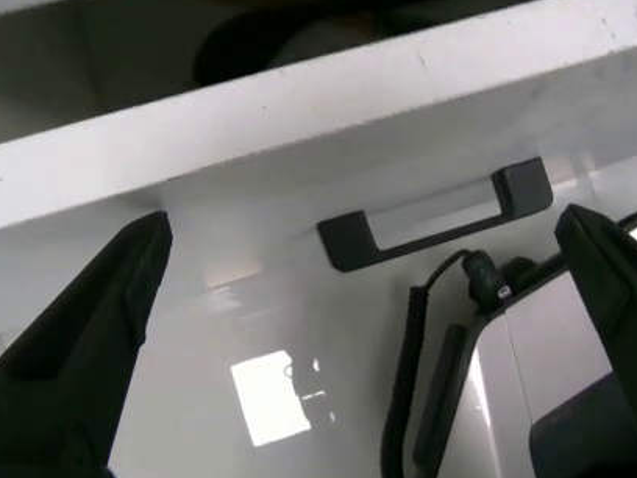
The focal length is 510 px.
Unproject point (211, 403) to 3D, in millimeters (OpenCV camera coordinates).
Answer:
(-116, 180, 548)

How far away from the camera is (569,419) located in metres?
0.38

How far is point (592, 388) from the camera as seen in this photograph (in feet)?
1.26

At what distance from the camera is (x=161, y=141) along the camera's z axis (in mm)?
126

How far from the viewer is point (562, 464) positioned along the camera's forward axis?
378mm

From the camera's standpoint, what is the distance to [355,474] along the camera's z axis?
0.54 metres

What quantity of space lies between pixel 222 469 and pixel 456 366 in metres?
0.29

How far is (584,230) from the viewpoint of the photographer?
115 mm

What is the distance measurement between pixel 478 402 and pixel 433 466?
0.211 ft

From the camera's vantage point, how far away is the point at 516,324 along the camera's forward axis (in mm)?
391

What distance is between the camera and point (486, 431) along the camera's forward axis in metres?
0.38

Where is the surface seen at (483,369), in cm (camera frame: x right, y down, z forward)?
(12.8, 10.1, 38.6)

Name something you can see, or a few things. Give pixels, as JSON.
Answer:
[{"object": "dark utensil", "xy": [319, 7]}]
